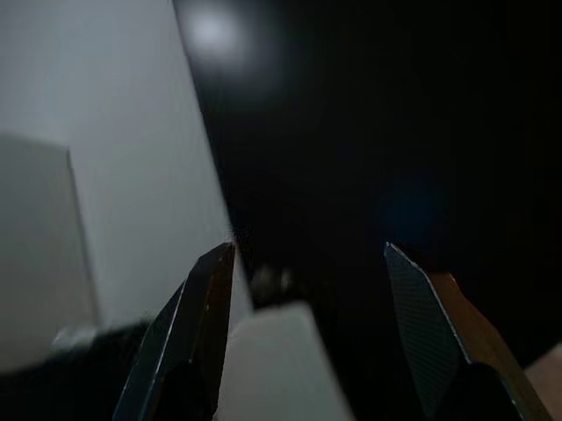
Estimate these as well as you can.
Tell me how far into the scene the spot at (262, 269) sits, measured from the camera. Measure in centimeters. 91.6 centimeters
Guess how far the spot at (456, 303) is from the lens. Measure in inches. 3.0 inches
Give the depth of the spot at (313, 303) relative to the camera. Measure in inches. 33.4 inches
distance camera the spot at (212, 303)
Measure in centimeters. 8.0 centimeters
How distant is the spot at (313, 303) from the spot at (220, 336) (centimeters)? 79.8 centimeters
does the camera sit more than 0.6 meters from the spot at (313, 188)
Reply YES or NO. YES
